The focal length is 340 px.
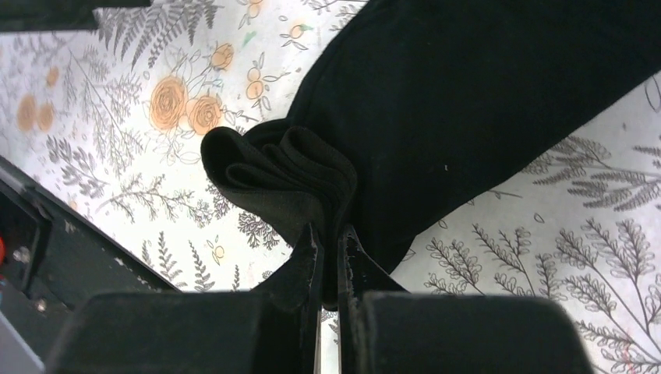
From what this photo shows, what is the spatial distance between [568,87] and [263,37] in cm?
16.3

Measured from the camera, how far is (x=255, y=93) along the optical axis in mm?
205

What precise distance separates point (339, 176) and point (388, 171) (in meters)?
0.021

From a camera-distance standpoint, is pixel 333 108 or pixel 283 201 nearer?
pixel 283 201

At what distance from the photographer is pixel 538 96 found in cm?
12.9

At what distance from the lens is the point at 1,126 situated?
0.361 meters

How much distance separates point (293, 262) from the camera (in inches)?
3.96

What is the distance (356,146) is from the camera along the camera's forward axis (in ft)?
0.503

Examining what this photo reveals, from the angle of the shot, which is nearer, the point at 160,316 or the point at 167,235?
the point at 160,316

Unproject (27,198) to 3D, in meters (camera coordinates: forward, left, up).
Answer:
(0.322, 0.296, -0.007)

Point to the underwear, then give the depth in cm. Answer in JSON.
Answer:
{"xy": [468, 102], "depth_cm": 13.8}

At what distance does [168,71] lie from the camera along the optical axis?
243mm

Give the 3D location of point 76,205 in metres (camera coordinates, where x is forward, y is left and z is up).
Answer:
(0.285, 0.220, -0.012)

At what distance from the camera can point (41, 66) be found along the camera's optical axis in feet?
1.082

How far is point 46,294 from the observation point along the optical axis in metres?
0.290

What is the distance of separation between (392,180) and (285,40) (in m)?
0.112

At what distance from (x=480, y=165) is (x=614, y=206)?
0.049 meters

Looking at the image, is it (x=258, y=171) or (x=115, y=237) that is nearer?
(x=258, y=171)
